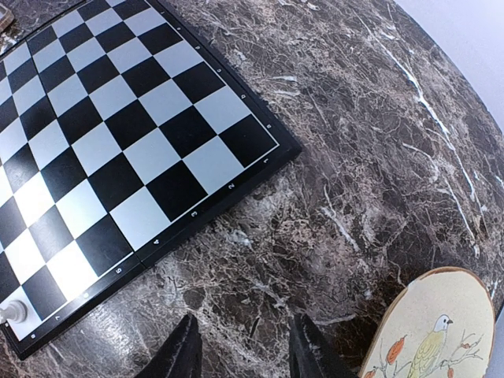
- State the up/down offset of the board near (134, 137) from the gripper's pointing line in the tool frame.
- Up: 42 millimeters.
- Is the bird drawing near (429, 350) at a distance of less than 470 millimeters from the tips of the gripper fingers?
- Yes.
- Would moving the gripper 300 millimeters in its pointing direction leave it still before the board near (134, 137)?
- No.
- Left or right: where is the board near (134, 137) relative to the jaws?
- Left.
